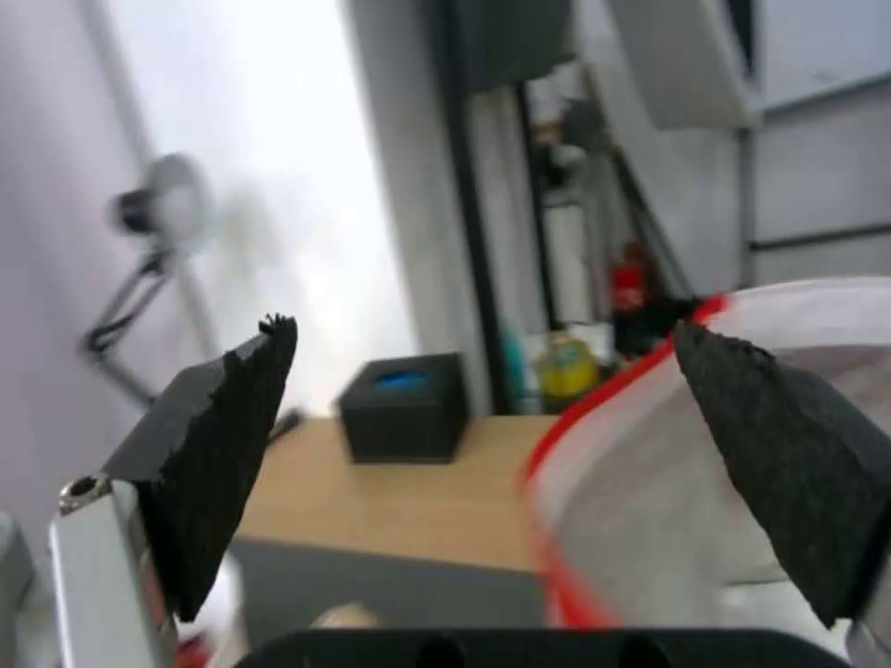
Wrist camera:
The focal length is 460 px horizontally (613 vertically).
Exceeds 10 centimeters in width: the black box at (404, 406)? yes
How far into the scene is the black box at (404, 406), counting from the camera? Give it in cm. ~72.3 centimeters
